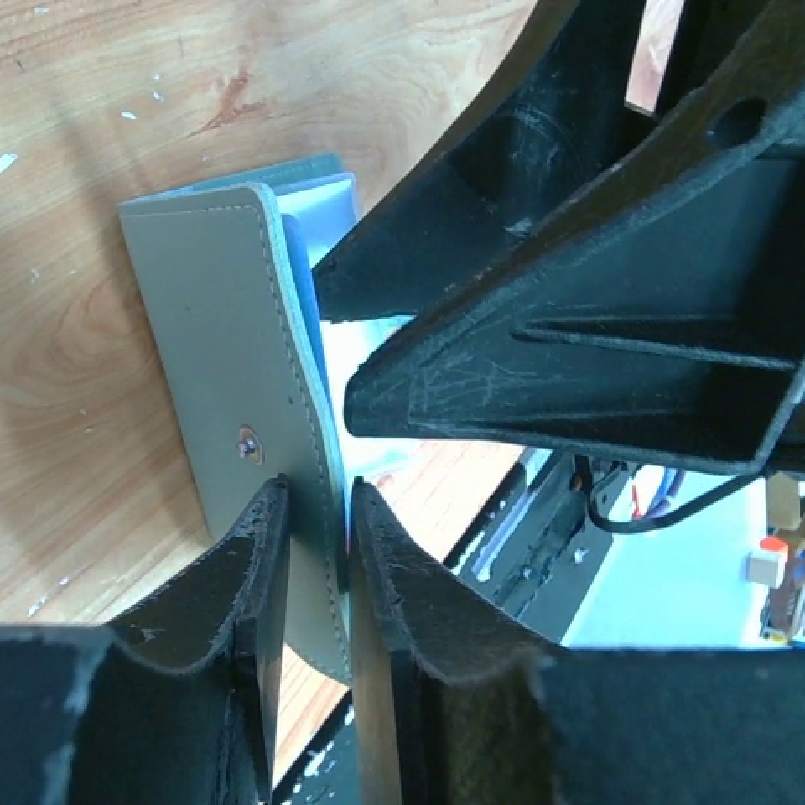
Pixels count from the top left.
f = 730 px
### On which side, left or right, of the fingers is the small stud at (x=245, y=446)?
I'd say left.

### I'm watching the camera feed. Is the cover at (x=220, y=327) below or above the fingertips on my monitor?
The cover at (x=220, y=327) appears above the fingertips in the frame.

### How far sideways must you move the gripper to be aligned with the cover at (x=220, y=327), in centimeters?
It comes to 2.1 centimetres to the left.

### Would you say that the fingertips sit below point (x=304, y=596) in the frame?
No.

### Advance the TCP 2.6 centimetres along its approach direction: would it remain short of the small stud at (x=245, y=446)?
no

